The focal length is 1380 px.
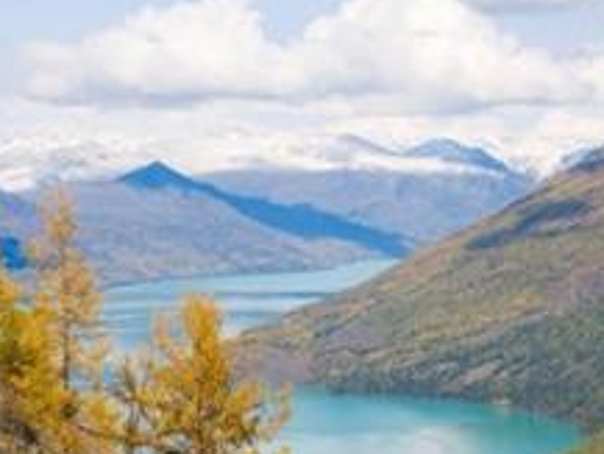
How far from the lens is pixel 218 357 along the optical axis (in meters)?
47.6

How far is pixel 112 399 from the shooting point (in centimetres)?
5150

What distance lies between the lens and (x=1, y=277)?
53.4m

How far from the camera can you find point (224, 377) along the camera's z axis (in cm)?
4768

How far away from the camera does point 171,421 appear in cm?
4734

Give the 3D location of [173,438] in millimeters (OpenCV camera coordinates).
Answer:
(-4490, 7399, 48055)

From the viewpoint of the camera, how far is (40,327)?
5231cm

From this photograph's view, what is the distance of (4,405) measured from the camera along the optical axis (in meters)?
32.3

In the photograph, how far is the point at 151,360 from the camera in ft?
160

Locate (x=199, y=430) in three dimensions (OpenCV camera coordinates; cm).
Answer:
(-357, 702, 4749)

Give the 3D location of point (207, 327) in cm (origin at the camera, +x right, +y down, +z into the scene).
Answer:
(-329, 349, 4798)

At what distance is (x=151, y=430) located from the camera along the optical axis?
156 ft
